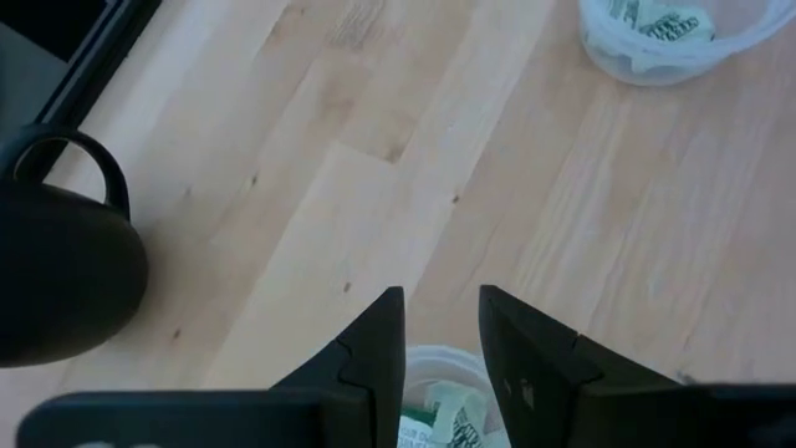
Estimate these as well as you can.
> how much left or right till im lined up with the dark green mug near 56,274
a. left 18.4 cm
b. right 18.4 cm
a
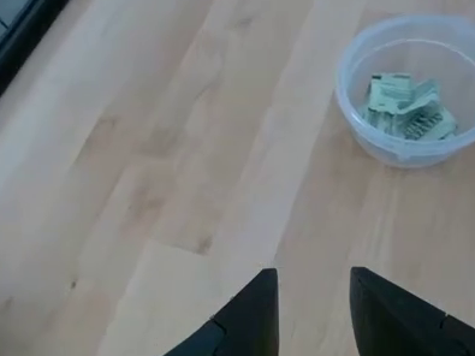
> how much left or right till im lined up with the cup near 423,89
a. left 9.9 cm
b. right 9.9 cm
b
